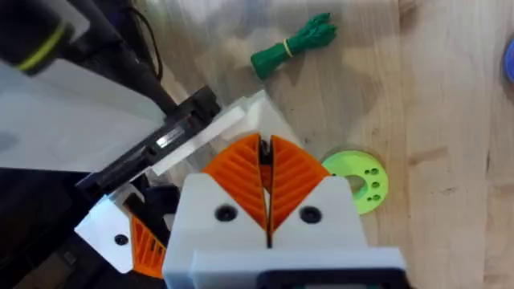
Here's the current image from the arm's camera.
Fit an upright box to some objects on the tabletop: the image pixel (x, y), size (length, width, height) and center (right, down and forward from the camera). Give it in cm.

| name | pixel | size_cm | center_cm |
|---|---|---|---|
| green cable tie bundle | [318, 32] | [9.5, 3.0, 2.7] | [4.0, -10.8, 32.4] |

